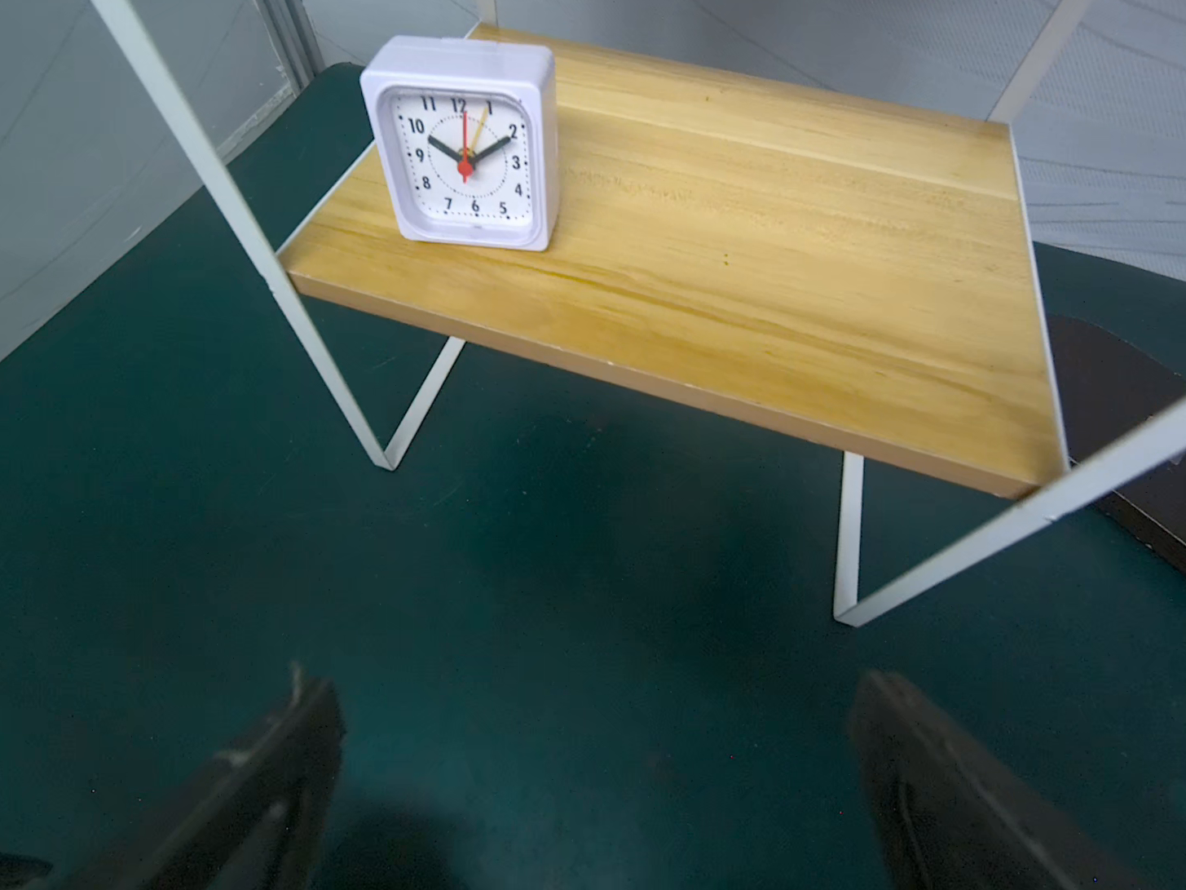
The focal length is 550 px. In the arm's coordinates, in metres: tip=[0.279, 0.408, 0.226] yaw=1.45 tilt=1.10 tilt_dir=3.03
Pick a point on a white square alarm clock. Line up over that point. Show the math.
White square alarm clock: at (461, 146)
Going straight down, the gripper lands at: (594, 792)
Error right in the image ≈ -0.047 m
Error up in the image ≈ 0.165 m
Image right, in the arm's axes = (cos(yaw), sin(yaw)) = (cos(1.45), sin(1.45)) = (0.121, 0.993)
Image up, in the arm's axes = (-sin(yaw), cos(yaw)) = (-0.993, 0.121)
Move = error right · image right + error up · image up = -0.047 · (0.121, 0.993) + 0.165 · (-0.993, 0.121) = (-0.170, -0.027) m
New position = tip + move = (0.279, 0.408) + (-0.170, -0.027) = (0.109, 0.381) m
Length of the move = √((-0.170)² + (-0.027)²) = 0.172 m
Lined up before the move (within 0.02 m)? 0.172 ≥ 0.02, so no
